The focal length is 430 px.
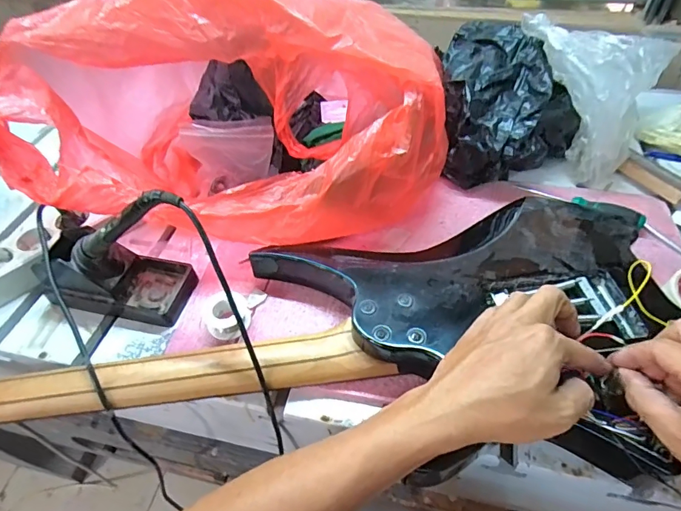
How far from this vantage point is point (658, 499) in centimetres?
33.8

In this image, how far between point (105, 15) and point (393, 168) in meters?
0.304

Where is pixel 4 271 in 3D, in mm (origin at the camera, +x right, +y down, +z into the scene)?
(-364, 18, 462)

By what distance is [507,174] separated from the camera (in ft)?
1.969

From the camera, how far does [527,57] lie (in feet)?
1.776

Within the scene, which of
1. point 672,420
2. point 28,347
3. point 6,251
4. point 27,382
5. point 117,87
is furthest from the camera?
point 117,87

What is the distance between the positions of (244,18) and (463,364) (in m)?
0.367

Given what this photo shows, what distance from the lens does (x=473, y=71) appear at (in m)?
0.532

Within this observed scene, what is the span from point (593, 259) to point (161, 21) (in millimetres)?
468

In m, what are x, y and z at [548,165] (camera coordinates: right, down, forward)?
(0.289, -0.124, 0.604)

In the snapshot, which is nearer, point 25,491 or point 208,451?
point 208,451

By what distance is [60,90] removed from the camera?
1.526 feet

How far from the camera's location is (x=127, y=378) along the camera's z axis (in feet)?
1.241

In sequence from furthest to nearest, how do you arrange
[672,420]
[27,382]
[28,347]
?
[28,347], [27,382], [672,420]

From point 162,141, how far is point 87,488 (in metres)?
0.939

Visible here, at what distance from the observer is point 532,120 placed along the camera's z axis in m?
0.499

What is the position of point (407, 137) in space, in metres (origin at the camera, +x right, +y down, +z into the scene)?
(0.064, -0.113, 0.421)

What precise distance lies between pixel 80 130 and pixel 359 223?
1.079 ft

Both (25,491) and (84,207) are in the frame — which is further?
(25,491)

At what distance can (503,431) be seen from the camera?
0.270 m

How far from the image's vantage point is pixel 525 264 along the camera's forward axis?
418 mm

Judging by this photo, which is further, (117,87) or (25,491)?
(25,491)

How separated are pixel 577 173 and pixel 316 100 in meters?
0.395
